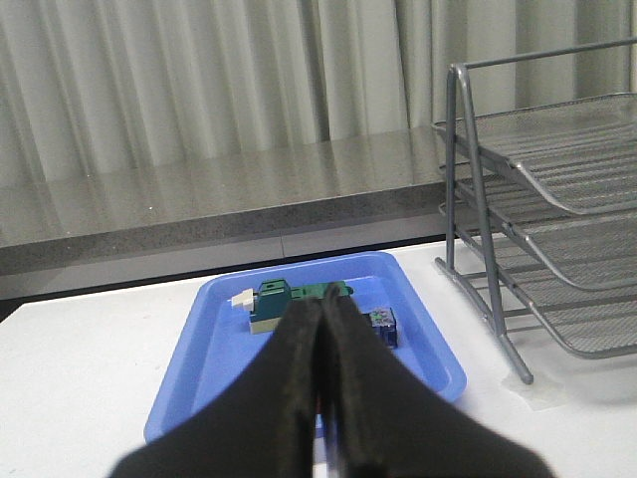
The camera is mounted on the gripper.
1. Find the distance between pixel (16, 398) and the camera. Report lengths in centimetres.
51.8
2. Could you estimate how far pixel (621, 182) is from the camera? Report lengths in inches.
15.4
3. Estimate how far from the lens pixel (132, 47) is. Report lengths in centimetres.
124.5
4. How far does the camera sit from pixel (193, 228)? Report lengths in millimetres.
741
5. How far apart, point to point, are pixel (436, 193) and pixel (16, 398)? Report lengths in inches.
23.0
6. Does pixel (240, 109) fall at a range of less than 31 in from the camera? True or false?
False.
